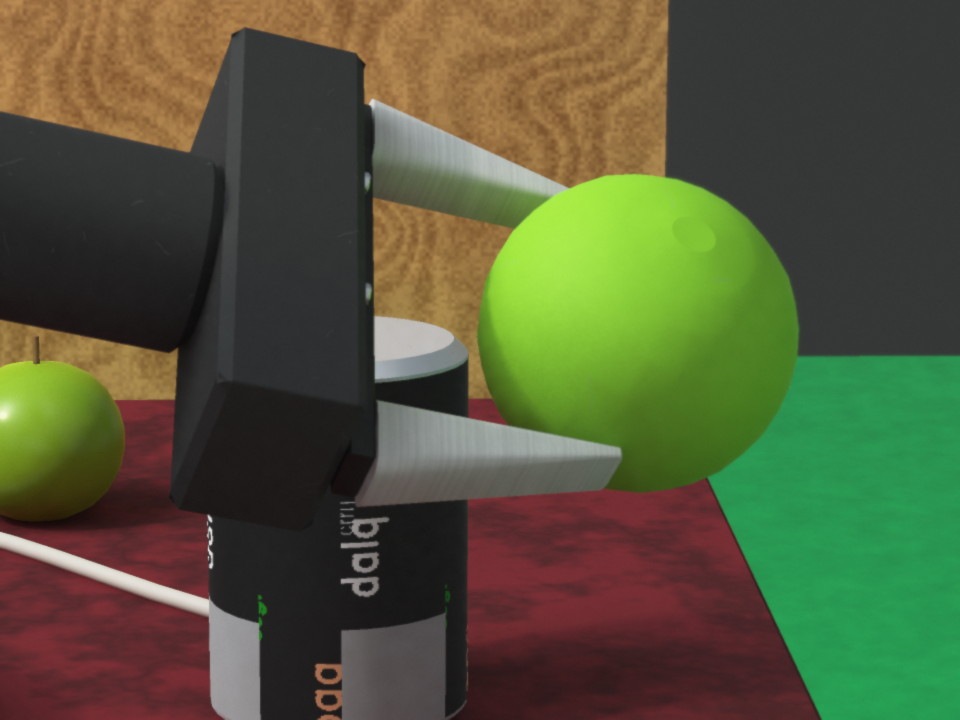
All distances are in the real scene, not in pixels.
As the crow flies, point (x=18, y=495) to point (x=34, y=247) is 15.8in.
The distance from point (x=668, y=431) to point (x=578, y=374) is 0.9in.
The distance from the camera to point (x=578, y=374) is 23.0in.
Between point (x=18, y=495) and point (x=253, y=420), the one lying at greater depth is point (x=18, y=495).
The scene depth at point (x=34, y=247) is 22.1in.
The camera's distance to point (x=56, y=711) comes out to 30.6in.
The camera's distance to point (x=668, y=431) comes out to 23.1in.
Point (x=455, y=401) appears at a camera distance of 29.3in.
